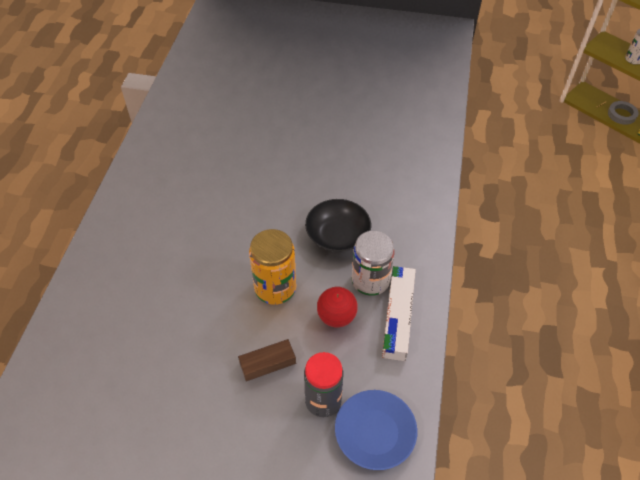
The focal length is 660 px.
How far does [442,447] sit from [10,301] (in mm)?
1461

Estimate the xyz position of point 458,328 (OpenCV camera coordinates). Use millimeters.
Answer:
(447, 286, 2125)

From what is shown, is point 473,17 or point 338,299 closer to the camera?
point 338,299

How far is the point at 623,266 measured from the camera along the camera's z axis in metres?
2.27

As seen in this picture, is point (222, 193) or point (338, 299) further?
point (222, 193)

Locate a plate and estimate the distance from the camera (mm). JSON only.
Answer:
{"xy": [376, 429], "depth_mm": 1211}

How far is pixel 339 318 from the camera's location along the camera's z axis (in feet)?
4.23

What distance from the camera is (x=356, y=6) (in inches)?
78.68

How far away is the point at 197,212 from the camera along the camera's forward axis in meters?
1.52

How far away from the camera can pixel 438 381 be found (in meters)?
1.27

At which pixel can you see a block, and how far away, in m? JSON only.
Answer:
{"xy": [267, 360], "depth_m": 1.263}

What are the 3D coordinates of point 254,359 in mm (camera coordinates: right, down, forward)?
(-126, 230, 1264)

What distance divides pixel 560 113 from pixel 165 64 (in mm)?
1683

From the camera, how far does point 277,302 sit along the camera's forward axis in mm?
1361

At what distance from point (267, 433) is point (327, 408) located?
0.403 feet

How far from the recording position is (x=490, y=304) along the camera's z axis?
7.147ft

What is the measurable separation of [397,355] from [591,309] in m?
1.16

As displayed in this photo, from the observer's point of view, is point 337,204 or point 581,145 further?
point 581,145

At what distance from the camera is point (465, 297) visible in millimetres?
2194
